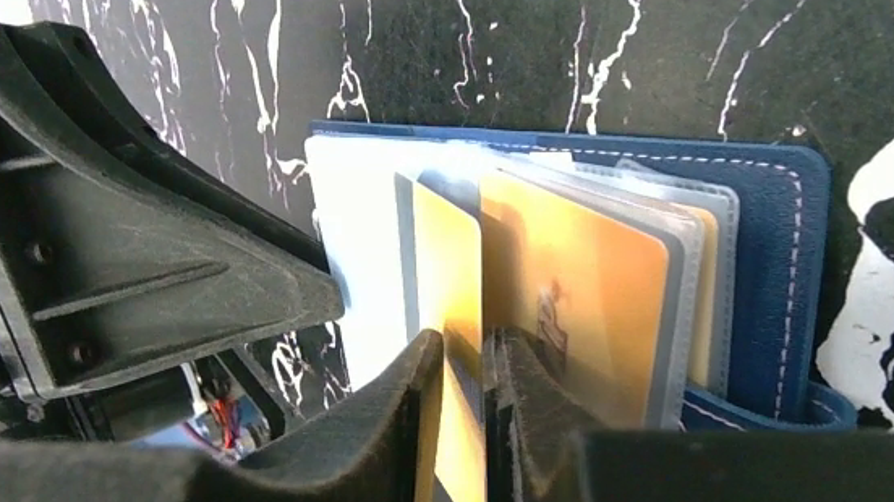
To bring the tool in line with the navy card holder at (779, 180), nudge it right.
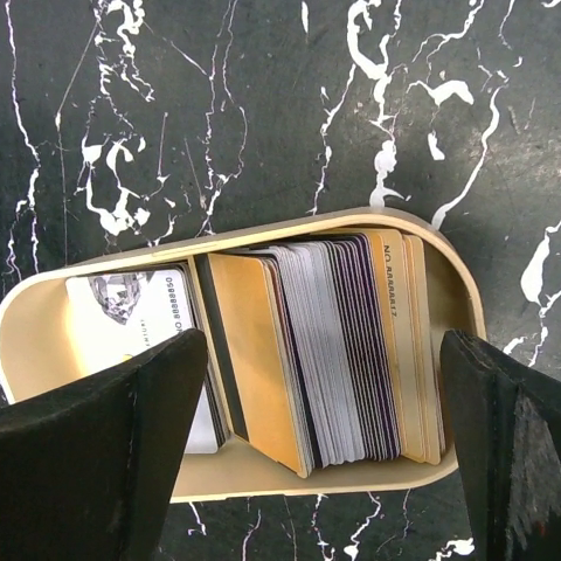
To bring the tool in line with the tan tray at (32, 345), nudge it left.
